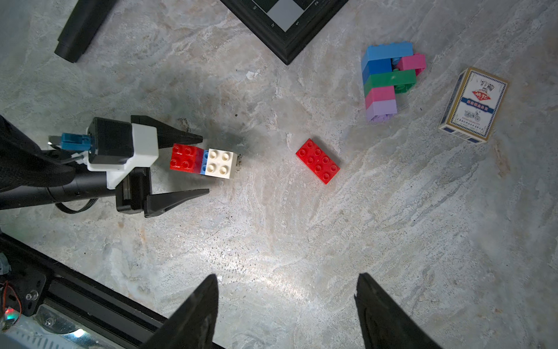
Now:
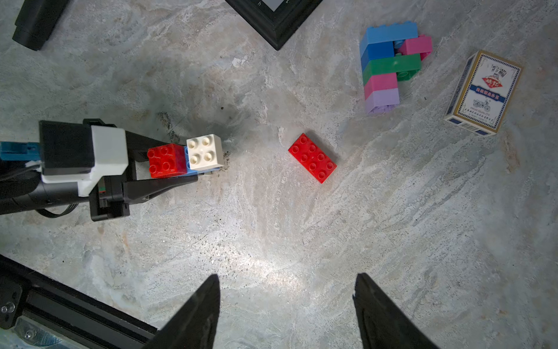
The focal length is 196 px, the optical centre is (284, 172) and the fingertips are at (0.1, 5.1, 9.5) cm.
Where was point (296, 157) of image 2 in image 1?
[303, 160]
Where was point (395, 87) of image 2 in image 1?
[393, 98]
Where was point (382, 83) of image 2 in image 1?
[381, 95]
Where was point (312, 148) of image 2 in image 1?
[317, 152]
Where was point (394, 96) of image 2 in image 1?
[392, 106]
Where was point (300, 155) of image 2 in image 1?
[307, 158]
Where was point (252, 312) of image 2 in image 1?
[259, 305]
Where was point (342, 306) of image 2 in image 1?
[344, 301]
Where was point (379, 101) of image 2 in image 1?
[378, 110]
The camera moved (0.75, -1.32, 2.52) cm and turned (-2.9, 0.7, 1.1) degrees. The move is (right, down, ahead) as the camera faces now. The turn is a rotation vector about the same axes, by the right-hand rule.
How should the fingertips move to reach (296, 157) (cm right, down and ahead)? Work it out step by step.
Match in image 1: (303, 160)
Lens distortion: small
With the camera's turn undone = (303, 160) rotated by (2.9, -0.7, -1.1) degrees = (300, 150)
Parallax in y = 150 - 157 = -7 px, too small to triangulate
Estimated depth ≈ 26.7 cm
Right of the camera ≈ 1.7 cm
Down from the camera ≈ -1.8 cm
Offset = (right, down, depth) - fingertips = (1.7, -1.8, 26.7) - (0.1, 5.1, 9.5) = (1.6, -6.9, 17.2) cm
Between the fingers? no
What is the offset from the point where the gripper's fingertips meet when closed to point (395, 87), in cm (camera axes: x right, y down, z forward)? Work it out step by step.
Match in image 1: (393, 98)
Lens distortion: small
With the camera's turn undone = (393, 98) rotated by (2.9, -0.7, -1.1) degrees = (391, 85)
Parallax in x = 391 - 395 = -4 px, too small to triangulate
Estimated depth ≈ 24.9 cm
Right of the camera ≈ 14.1 cm
Down from the camera ≈ -10.0 cm
Offset = (right, down, depth) - fingertips = (14.1, -10.0, 24.9) - (0.1, 5.1, 9.5) = (14.0, -15.1, 15.4) cm
Between the fingers? no
